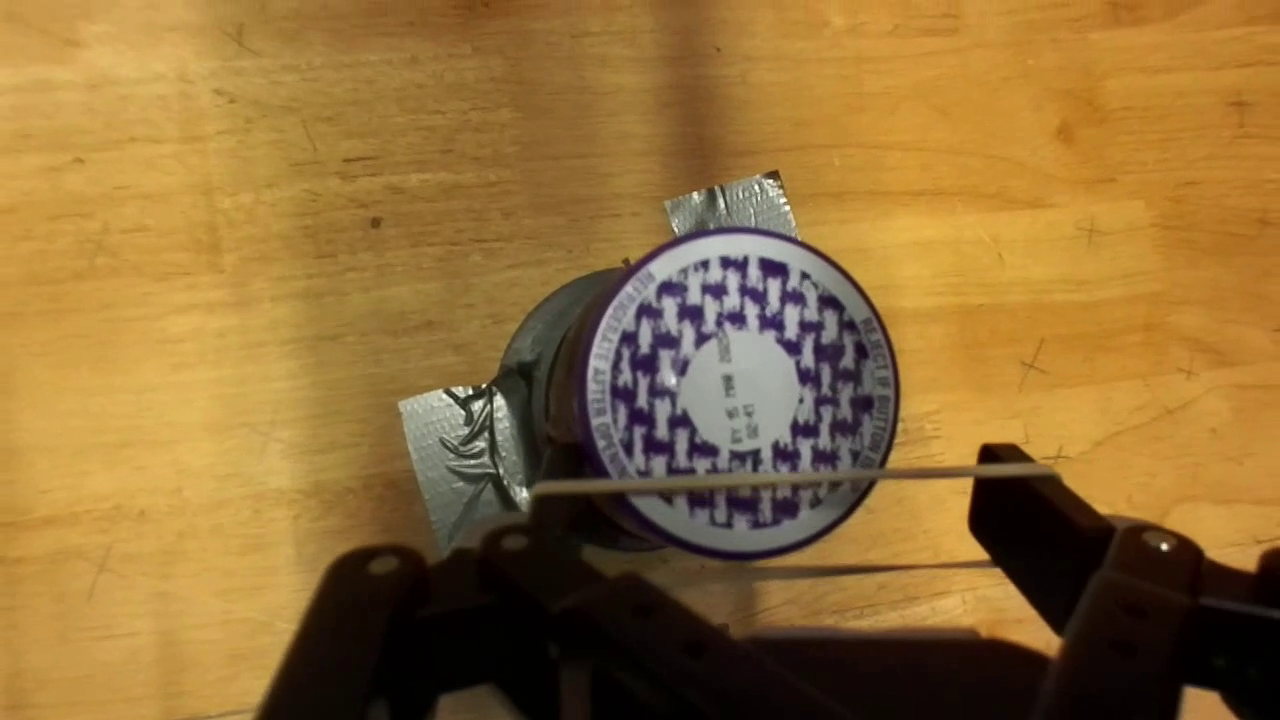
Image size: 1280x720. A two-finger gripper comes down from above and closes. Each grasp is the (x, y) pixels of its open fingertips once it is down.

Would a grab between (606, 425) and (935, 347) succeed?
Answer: No

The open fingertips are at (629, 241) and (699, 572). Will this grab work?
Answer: Yes

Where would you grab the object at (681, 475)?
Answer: [[675, 214], [732, 586]]

